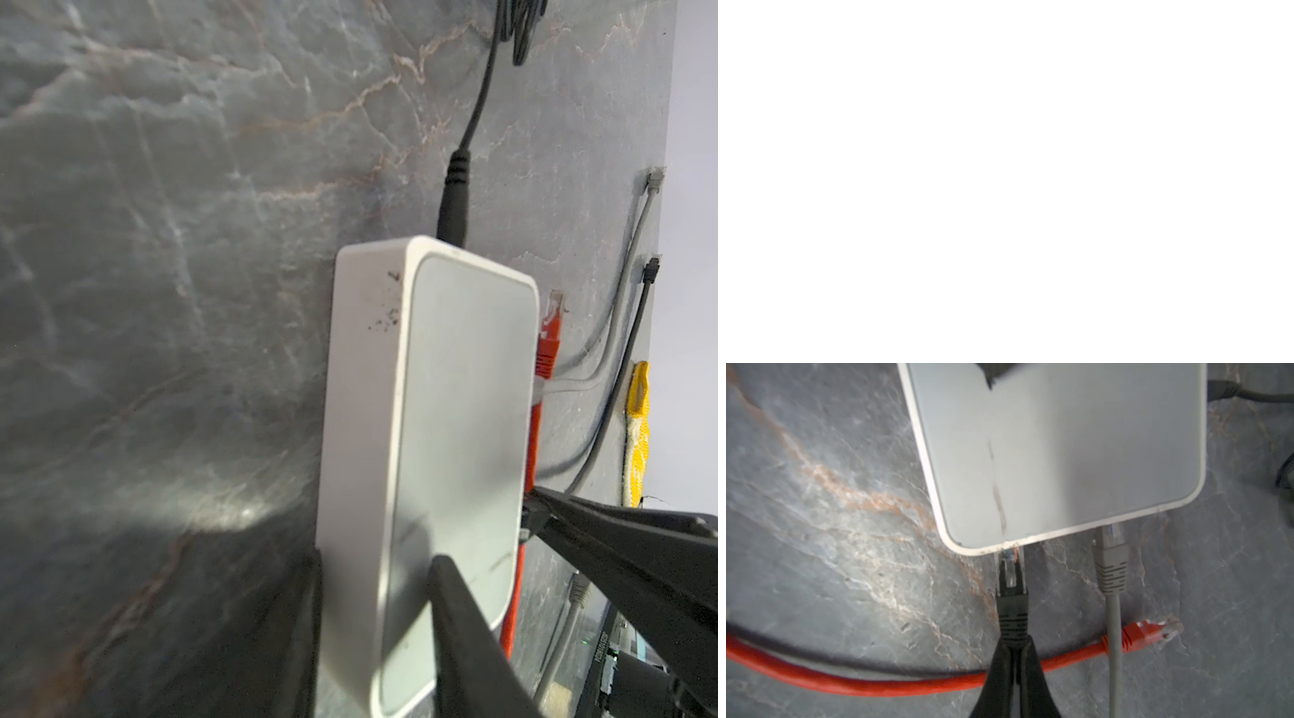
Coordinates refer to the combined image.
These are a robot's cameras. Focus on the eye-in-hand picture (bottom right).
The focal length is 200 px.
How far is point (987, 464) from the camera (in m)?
0.068
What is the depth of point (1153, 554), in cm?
11.4
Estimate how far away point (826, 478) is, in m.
0.077
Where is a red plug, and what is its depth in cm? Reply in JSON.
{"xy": [1141, 636], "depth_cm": 11.0}
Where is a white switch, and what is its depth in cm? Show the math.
Location: (1057, 455)
Edge pixels: (920, 459), (1205, 459)
Size in pixels = 1205 - 920 = 285 px
Physical size: about 10.8 cm
Distance = focal length * physical size / size in pixels = 200 * 10.8 / 285 = 7.6 cm
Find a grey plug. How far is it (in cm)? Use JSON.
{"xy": [1111, 560], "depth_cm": 8.8}
